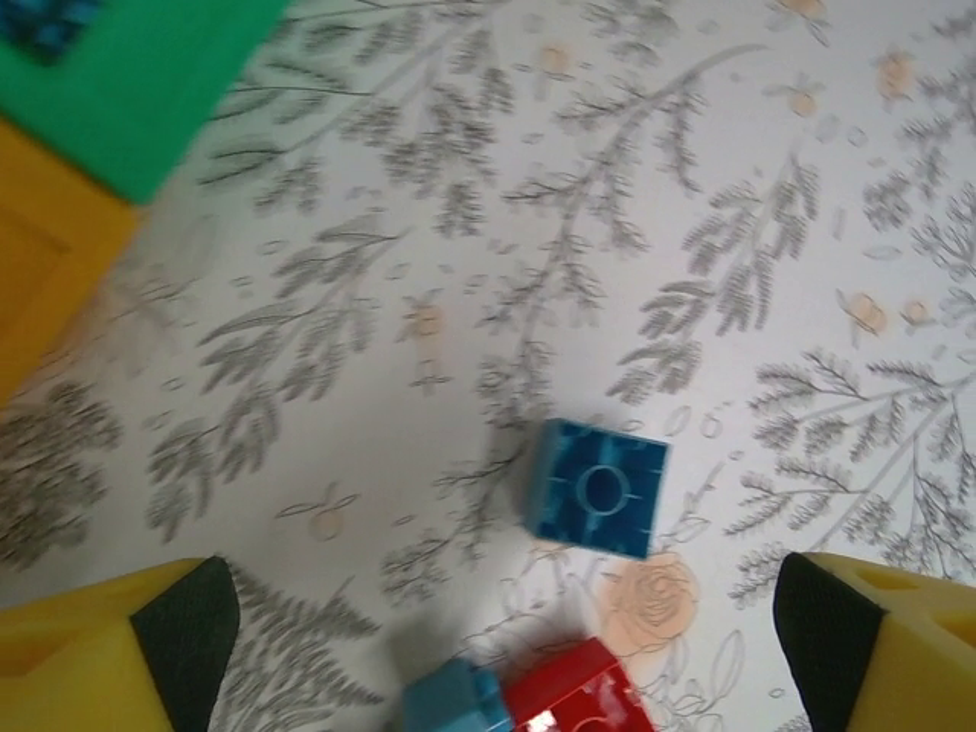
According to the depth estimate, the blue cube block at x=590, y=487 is 158 mm from the camera.
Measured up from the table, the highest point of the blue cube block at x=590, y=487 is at 23 mm.
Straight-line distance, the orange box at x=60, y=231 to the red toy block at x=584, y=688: 167 mm.
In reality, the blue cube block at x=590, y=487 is 33 mm wide.
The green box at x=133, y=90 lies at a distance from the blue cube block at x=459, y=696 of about 163 mm.
